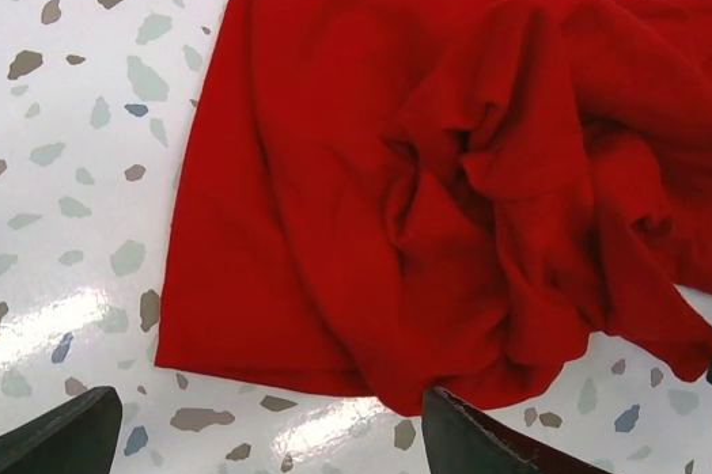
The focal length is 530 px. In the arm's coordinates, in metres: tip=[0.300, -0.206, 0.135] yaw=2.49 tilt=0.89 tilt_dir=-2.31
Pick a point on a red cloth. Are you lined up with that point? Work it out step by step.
Red cloth: at (447, 177)
Where the gripper would land if it went straight down: (253, 368)
Offset right in the image ≈ 0.088 m
Offset up in the image ≈ 0.090 m
Image right, in the arm's axes = (cos(yaw), sin(yaw)) = (cos(2.49), sin(2.49)) = (-0.795, 0.606)
Image up, in the arm's axes = (-sin(yaw), cos(yaw)) = (-0.606, -0.795)
Move = offset right × image right + offset up × image up = 0.088 × (-0.795, 0.606) + 0.090 × (-0.606, -0.795) = (-0.124, -0.018) m
Goal = tip + move = (0.300, -0.206) + (-0.124, -0.018) = (0.176, -0.224) m
Length of the move = √((-0.124)² + (-0.018)²) = 0.125 m
Lined up (within 0.02 m)? 0.125 ≥ 0.02, so no
